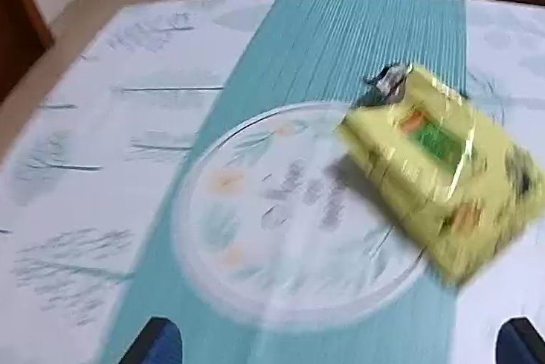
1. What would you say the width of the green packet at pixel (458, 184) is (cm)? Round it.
Roughly 13 cm.
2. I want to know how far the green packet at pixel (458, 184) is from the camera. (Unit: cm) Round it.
Roughly 29 cm.
